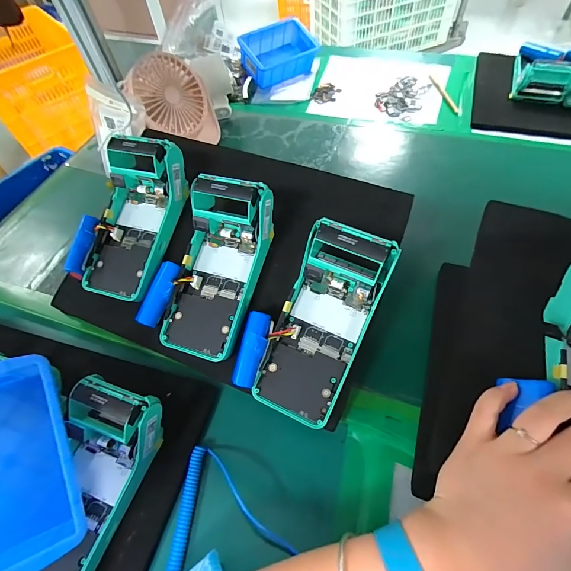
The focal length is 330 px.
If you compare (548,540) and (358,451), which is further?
(358,451)

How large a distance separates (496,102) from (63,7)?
740mm

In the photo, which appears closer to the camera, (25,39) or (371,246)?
(371,246)

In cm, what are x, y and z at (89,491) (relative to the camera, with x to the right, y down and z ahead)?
(-17.0, 17.9, 29.0)

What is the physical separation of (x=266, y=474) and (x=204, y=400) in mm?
94

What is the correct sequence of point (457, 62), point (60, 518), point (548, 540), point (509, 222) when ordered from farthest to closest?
1. point (457, 62)
2. point (509, 222)
3. point (60, 518)
4. point (548, 540)

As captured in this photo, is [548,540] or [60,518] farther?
[60,518]

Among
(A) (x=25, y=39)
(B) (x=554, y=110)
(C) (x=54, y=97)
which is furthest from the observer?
(A) (x=25, y=39)

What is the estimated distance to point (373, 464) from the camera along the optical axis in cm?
30.7

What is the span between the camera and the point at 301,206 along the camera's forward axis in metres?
0.36

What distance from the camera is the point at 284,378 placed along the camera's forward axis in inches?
11.95

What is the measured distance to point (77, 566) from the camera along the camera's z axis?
25.8 centimetres

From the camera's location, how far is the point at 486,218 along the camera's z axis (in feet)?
1.04

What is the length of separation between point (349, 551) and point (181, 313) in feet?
0.78

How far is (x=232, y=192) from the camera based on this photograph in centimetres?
30.2

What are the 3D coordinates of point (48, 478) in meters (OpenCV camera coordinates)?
(-0.191, 0.155, 0.269)

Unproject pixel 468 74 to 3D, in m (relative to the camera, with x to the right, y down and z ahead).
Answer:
(0.357, -0.411, 0.651)

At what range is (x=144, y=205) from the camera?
385 millimetres

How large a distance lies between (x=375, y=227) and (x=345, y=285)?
0.269 ft

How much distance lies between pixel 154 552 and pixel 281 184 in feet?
1.20

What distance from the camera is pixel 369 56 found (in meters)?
0.72

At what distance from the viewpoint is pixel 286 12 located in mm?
2191

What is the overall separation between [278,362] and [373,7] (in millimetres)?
1892
